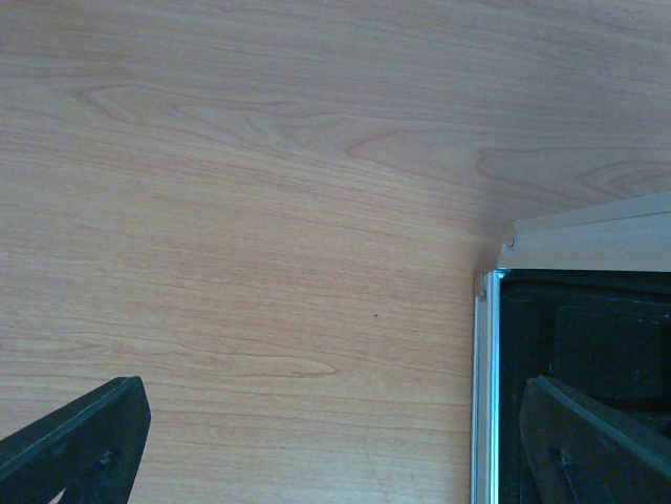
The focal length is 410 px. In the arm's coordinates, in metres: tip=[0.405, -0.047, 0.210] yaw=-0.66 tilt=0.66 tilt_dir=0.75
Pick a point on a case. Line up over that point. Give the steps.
Case: at (587, 239)
Spot straight below the gripper: (298, 363)
Offset right in the picture ≈ 0.132 m
Offset up in the picture ≈ 0.063 m
Picture right, in the arm's axes = (cos(yaw), sin(yaw)) = (cos(-0.66), sin(-0.66)) = (0.790, -0.613)
Picture up, in the arm's axes = (-sin(yaw), cos(yaw)) = (0.613, 0.790)
Move = offset right · picture right + offset up · picture up = 0.132 · (0.790, -0.613) + 0.063 · (0.613, 0.790) = (0.143, -0.031) m
Target = tip + move = (0.405, -0.047) + (0.143, -0.031) = (0.548, -0.078) m
Distance to move = √(0.143² + (-0.031)²) = 0.146 m
Lined up already (within 0.02 m)? 0.146 ≥ 0.02, so no
